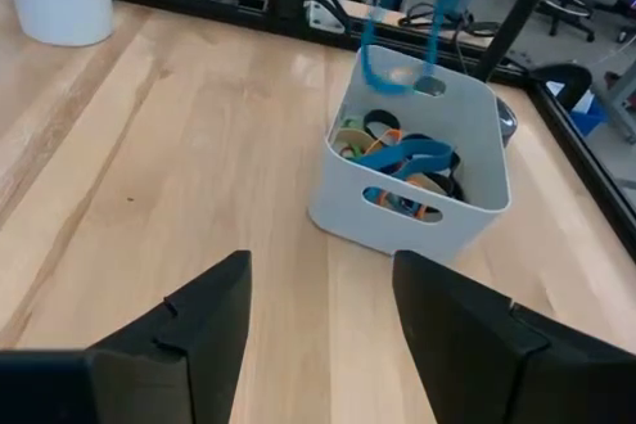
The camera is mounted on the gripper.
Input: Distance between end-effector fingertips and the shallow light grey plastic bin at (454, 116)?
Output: About 37.3 cm.
